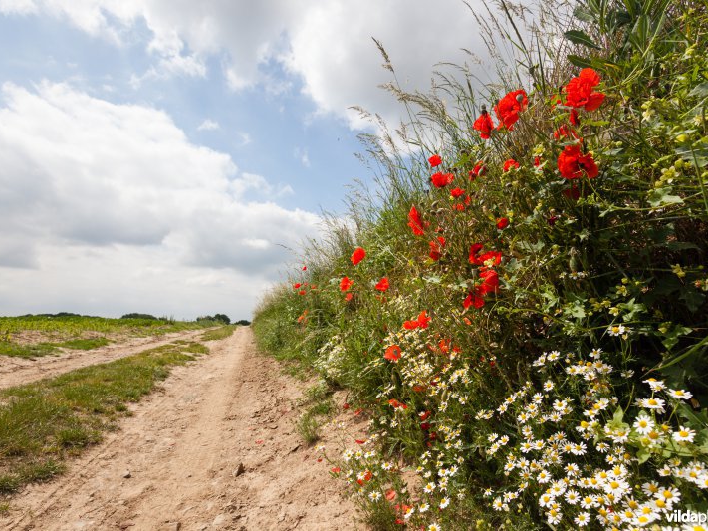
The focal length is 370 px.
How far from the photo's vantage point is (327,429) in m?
3.78

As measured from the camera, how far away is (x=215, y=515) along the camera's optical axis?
2.88 metres

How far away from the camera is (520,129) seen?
2.64 m

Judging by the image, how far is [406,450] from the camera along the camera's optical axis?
266 centimetres

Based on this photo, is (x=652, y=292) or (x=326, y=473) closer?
(x=652, y=292)

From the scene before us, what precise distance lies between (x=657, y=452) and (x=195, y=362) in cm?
1082

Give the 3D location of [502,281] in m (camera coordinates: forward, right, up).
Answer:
(2.17, 0.87, -0.09)

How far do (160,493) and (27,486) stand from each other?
129 cm

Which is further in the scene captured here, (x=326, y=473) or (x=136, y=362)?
(x=136, y=362)

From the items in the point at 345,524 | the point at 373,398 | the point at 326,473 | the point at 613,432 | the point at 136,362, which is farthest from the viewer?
the point at 136,362

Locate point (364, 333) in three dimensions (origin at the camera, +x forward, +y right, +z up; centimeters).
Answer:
(418, 12, -77)

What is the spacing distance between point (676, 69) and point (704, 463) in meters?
2.12

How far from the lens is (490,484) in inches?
83.7

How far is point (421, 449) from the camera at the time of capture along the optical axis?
2667 millimetres

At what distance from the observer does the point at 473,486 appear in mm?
2118

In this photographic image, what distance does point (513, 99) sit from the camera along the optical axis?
2096 mm

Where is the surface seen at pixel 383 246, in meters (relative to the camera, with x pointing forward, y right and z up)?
(4.84, 0.39, 0.25)

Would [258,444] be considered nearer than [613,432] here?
No

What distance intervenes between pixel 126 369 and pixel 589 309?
8797 millimetres

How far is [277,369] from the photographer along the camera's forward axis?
7.48 metres

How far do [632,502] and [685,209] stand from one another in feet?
4.23

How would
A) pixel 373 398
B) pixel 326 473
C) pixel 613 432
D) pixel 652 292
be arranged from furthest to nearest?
pixel 373 398 → pixel 326 473 → pixel 652 292 → pixel 613 432

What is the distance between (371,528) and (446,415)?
819 millimetres
